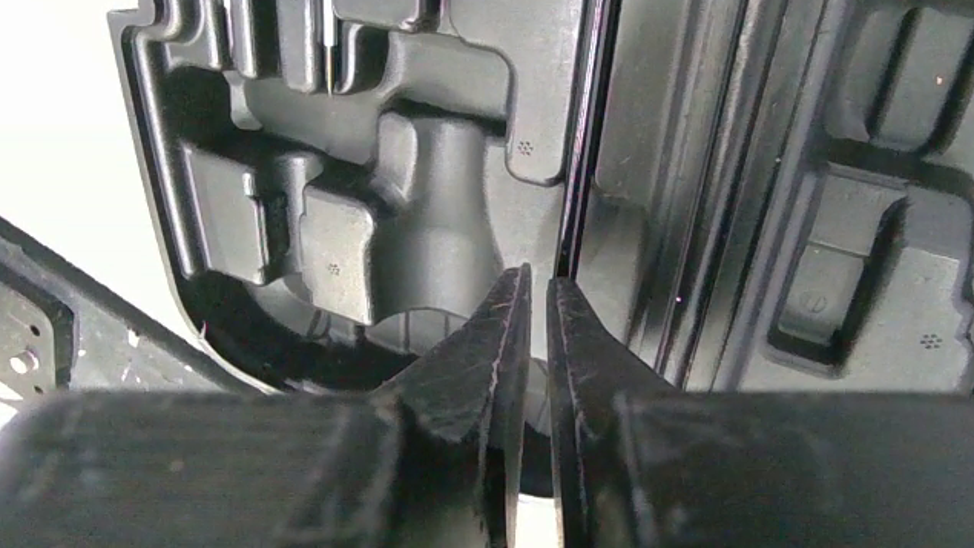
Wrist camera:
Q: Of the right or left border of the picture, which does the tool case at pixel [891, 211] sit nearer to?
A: Right.
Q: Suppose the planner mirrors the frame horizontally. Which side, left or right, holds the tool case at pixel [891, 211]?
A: Left.
